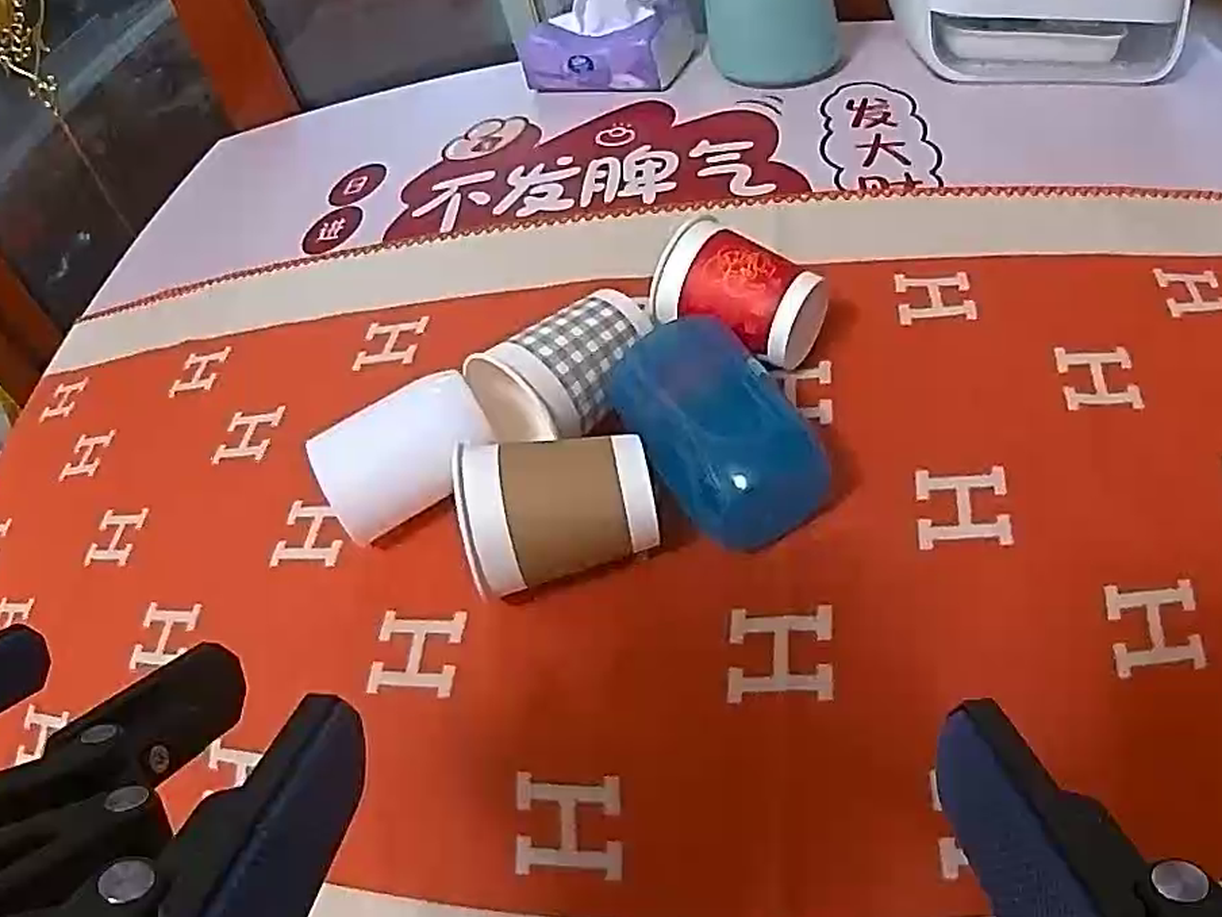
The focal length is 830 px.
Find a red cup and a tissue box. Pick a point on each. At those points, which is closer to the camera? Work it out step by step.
Red cup: pixel (738, 288), depth ≈ 41.8 cm
Tissue box: pixel (607, 38), depth ≈ 66.0 cm
Compare the depths: 41.8 < 66.0
Closer: red cup
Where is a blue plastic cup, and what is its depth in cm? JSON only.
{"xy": [722, 434], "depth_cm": 36.7}
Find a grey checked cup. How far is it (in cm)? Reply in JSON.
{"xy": [569, 368], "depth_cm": 40.6}
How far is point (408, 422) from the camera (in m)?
0.413
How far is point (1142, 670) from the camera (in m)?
0.315
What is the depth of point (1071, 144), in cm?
54.0
